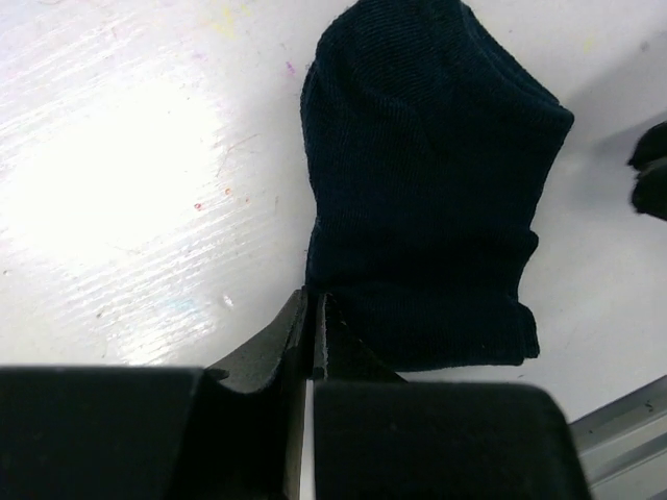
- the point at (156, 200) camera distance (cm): 14.7
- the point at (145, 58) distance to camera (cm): 13.7
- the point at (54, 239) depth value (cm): 14.6
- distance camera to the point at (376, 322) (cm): 14.7
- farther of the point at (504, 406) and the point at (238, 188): point at (238, 188)
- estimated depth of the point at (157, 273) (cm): 15.2
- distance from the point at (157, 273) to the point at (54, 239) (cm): 3.8
